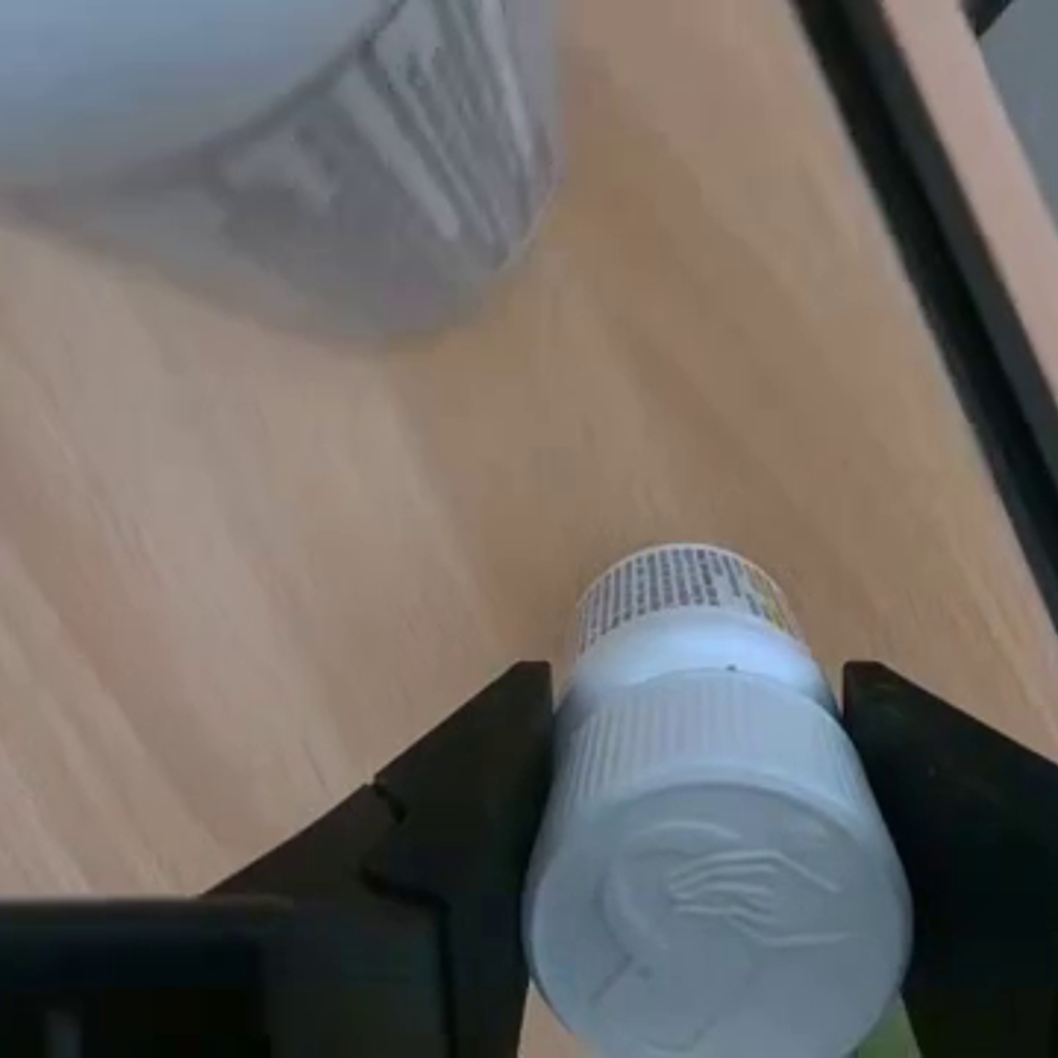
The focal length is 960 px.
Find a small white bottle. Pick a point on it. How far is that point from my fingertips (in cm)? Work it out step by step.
Where the fingertips would meet: at (704, 700), depth: about 10.9 cm
Small white bottle: at (709, 830), depth: about 7.4 cm
Forward = object depth - fingertip depth = 7.4 - 10.9 = -3.5 cm
Right of the fingertips: about -0.3 cm
Down from the fingertips: about 0.4 cm
Distance = sqrt(forward^2 + right^2 + down^2) = sqrt((-3.5)^2 + (-0.3)^2 + 0.4^2) = 3.5 cm
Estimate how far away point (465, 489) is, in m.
0.151
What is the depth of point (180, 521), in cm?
15.2
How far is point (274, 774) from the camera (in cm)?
15.6
